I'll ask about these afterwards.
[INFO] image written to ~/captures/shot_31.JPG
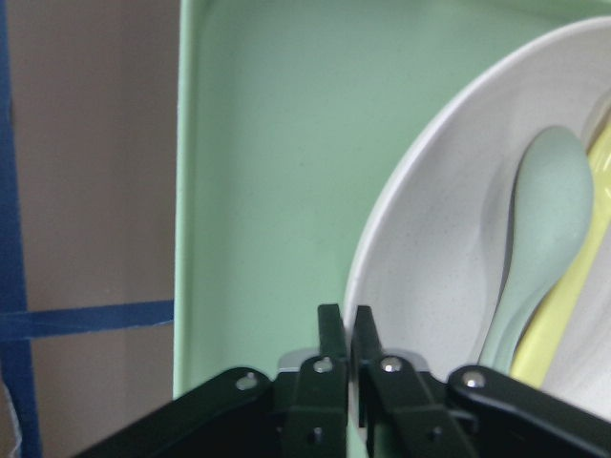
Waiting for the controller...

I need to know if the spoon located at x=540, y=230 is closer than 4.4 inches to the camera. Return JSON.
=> {"result": false}
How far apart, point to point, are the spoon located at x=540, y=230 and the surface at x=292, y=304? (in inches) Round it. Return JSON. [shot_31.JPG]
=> {"result_in": 4}
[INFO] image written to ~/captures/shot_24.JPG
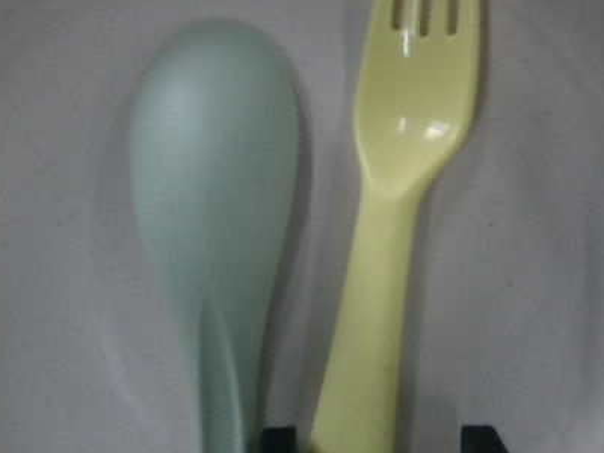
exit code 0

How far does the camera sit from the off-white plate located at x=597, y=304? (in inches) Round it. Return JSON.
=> {"result_in": 6}
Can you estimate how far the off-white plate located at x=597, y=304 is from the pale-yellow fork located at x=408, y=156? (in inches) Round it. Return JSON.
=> {"result_in": 2}
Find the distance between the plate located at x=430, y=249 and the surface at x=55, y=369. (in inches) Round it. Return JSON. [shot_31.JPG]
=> {"result_in": 6}
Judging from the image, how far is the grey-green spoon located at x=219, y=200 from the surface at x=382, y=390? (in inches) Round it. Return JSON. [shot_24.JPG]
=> {"result_in": 2}
